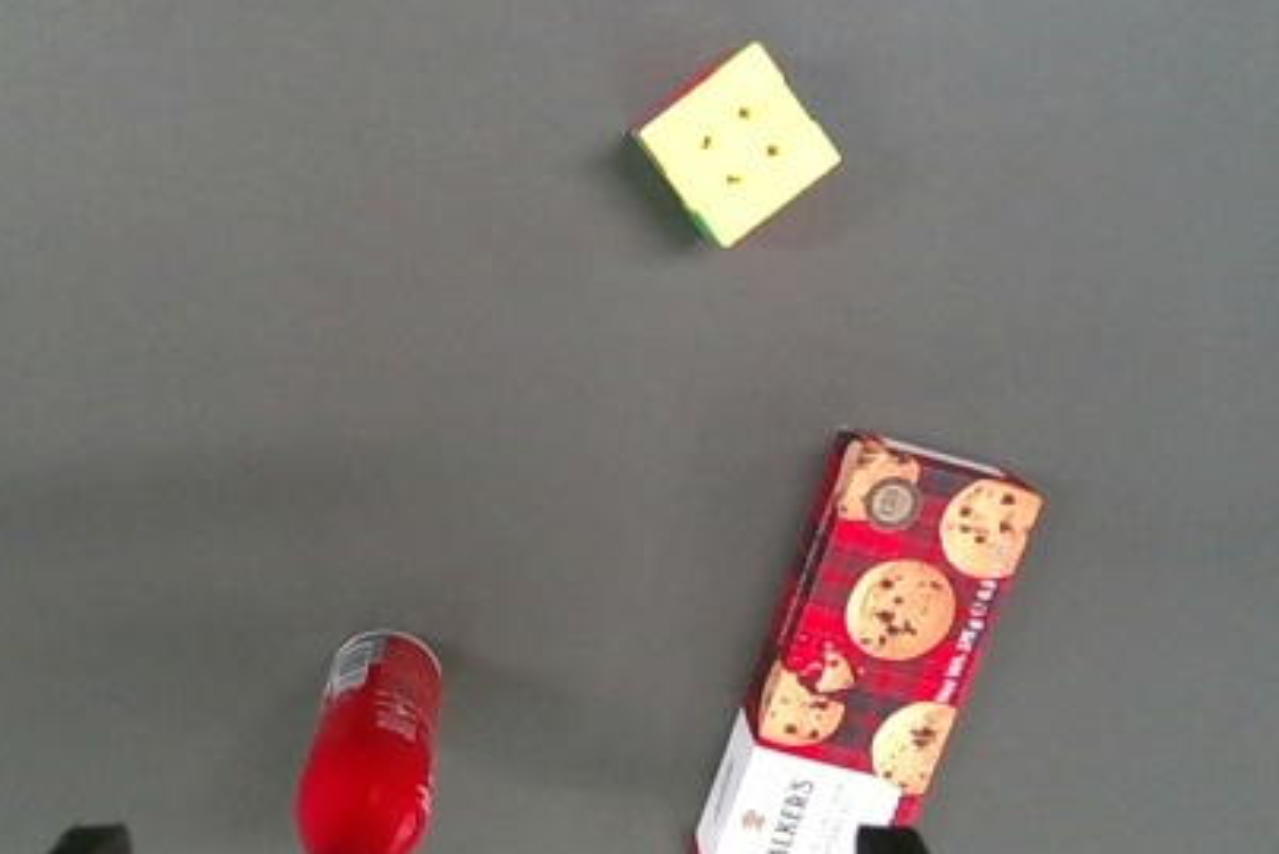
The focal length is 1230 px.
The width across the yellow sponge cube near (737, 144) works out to 56 millimeters.
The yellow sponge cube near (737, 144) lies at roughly 470 millimeters from the camera.
